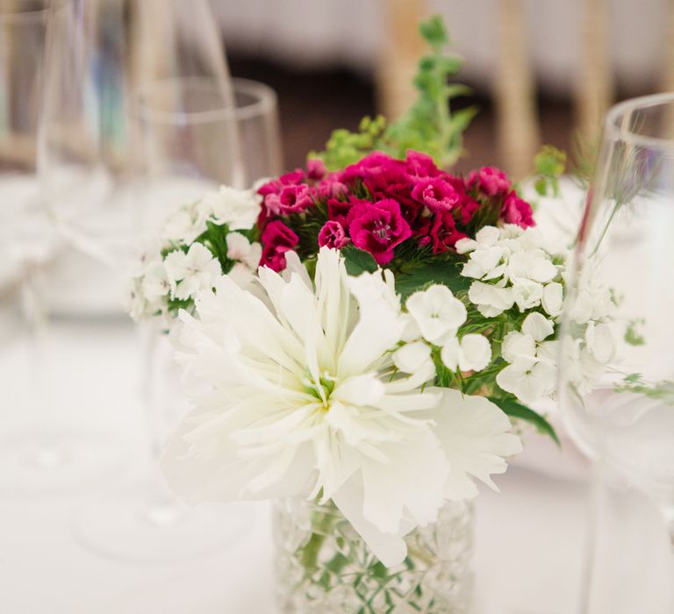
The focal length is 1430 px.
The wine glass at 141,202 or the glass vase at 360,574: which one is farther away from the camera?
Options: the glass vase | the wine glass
the wine glass
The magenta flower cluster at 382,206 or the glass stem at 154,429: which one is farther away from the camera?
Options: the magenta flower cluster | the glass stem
the glass stem
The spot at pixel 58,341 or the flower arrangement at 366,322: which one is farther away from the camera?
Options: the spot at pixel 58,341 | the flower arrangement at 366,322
the spot at pixel 58,341
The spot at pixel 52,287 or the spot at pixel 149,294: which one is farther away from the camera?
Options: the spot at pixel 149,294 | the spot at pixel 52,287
the spot at pixel 52,287
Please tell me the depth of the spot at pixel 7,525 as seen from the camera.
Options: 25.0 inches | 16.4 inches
25.0 inches
